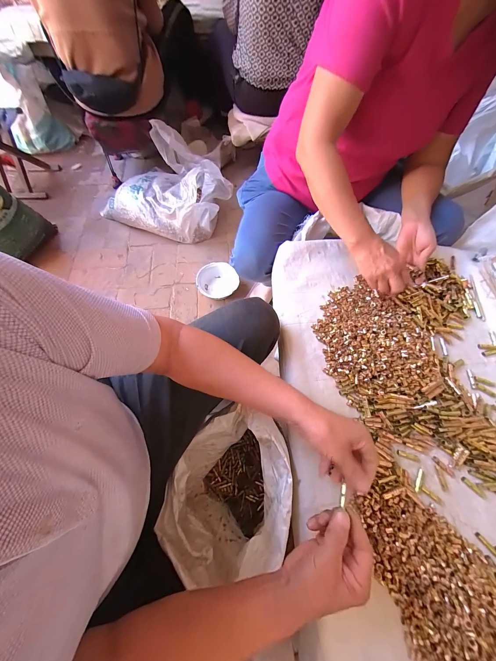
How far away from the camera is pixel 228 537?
1.957 ft

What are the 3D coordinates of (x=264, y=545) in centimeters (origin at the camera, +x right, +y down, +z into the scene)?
(2.7, 36.8, 41.8)

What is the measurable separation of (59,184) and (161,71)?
758 millimetres

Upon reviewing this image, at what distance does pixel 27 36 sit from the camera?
1008 millimetres

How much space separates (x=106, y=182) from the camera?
48.95 inches

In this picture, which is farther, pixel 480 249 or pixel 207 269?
pixel 207 269

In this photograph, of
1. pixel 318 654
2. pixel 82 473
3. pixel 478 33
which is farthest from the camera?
pixel 478 33

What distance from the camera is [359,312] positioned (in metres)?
0.552

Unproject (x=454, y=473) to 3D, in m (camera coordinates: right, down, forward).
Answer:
(0.376, 0.260, 0.445)

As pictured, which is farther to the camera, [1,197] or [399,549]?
[1,197]

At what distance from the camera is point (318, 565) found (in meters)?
0.297

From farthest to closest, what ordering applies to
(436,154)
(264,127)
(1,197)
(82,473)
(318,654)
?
(264,127), (1,197), (436,154), (318,654), (82,473)

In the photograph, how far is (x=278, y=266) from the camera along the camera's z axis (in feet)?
1.975

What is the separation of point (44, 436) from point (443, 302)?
2.461 ft

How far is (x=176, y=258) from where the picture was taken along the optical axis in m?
1.106

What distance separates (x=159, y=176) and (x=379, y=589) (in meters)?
1.458

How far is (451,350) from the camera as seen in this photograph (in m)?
0.546

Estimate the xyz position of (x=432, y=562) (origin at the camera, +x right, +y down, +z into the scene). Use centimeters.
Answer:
(28.4, 35.7, 37.5)

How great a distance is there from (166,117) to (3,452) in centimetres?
141.7

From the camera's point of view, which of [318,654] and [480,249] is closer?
[318,654]

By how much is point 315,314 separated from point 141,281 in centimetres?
83.3

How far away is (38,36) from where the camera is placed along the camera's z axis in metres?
1.010

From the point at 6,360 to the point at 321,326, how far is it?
49.6 cm
